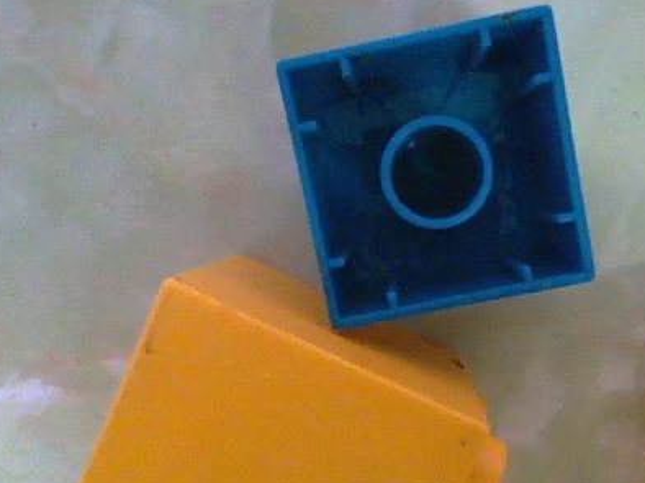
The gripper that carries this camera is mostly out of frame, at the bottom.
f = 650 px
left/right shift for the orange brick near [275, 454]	1 centimetre left
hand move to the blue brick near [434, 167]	1 centimetre right; 4 centimetres up; 2 centimetres forward
